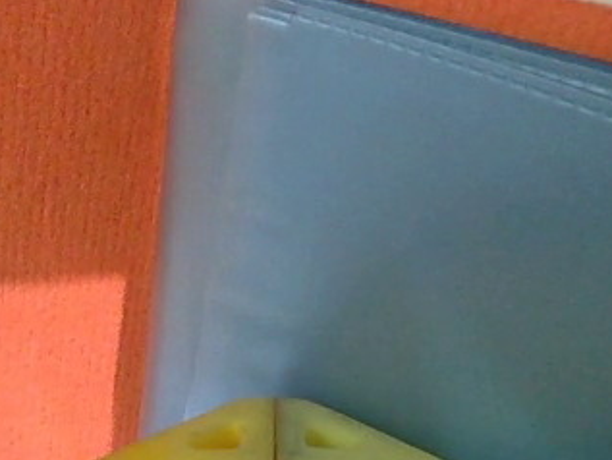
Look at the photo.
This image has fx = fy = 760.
Which is closest to the camera between the surface at column 205, row 132 and the surface at column 572, row 169?
[A] the surface at column 205, row 132 [B] the surface at column 572, row 169
Answer:
B
Tell me the distance between the surface at column 31, row 29 and the surface at column 408, row 31.
[A] 1.7 in [B] 3.7 in
Answer:
A
camera to the surface at column 31, row 29 distance pls
[A] 1.7 in [B] 0.4 in [C] 3.3 in [D] 0.8 in
Answer:
C
Please give distance of the surface at column 572, row 169 from the surface at column 539, row 128.
Answer:
0.2 in
